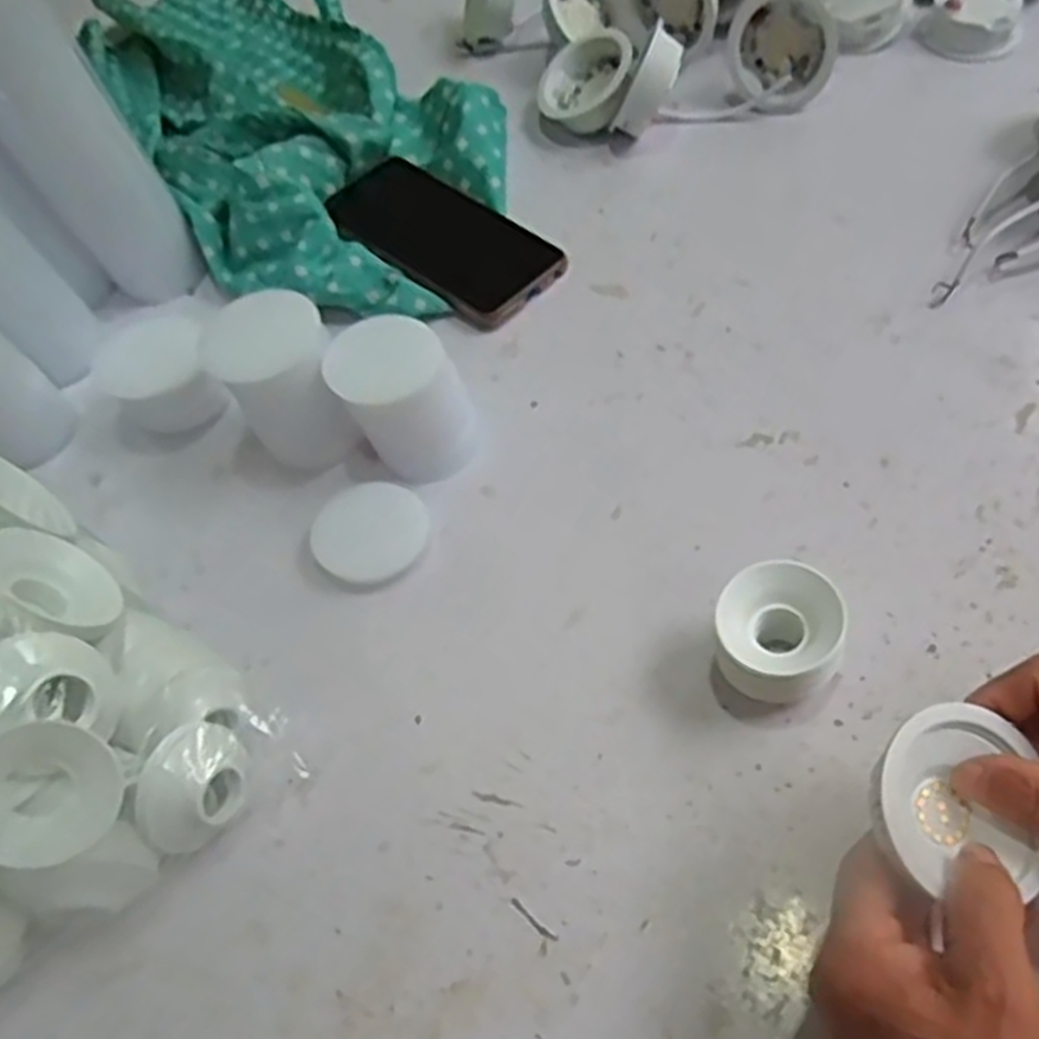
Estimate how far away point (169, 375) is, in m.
0.53
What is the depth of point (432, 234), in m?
0.60
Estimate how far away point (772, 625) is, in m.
0.41
